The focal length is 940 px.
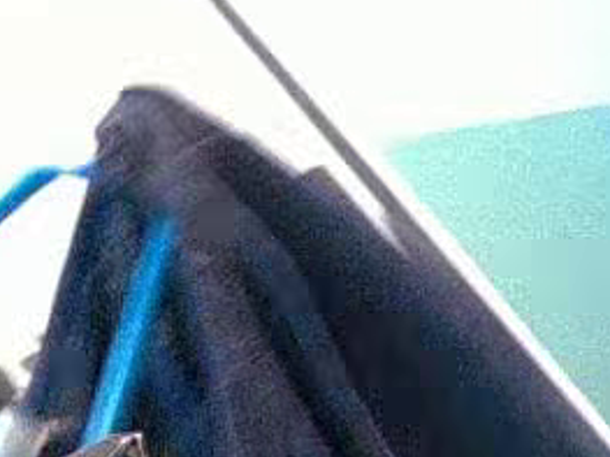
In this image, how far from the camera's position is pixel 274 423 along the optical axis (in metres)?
0.193

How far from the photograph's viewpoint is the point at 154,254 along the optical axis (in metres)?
0.211

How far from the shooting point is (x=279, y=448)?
0.624 ft

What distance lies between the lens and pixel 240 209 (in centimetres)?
21.6

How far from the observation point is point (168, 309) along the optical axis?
210mm

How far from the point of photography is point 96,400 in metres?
0.211

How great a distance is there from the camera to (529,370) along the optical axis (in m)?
0.224

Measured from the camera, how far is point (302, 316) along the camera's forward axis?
0.210 metres

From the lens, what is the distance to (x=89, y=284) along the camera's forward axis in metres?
0.225
